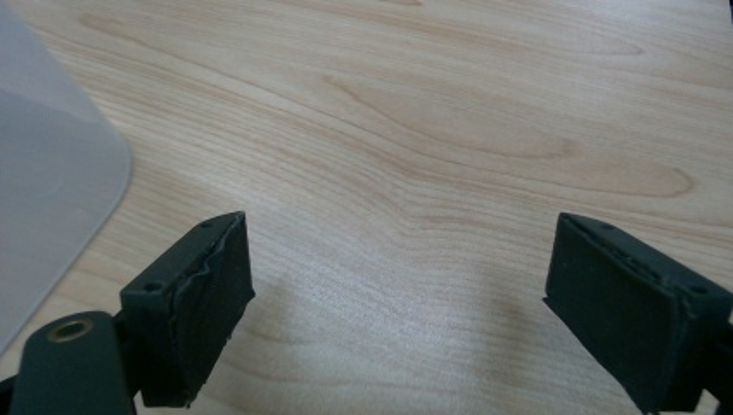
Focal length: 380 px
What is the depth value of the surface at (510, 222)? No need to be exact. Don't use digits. one hundred twenty-four millimetres
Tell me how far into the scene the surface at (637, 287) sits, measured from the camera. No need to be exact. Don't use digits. sixty-seven millimetres
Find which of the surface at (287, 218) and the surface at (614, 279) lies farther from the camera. the surface at (287, 218)
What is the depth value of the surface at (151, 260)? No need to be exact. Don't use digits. one hundred eighteen millimetres
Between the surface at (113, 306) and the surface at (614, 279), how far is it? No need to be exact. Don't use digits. one hundred thirty millimetres
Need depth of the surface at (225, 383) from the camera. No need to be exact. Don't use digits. one hundred three millimetres
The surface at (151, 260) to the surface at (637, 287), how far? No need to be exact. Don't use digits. one hundred twenty-seven millimetres
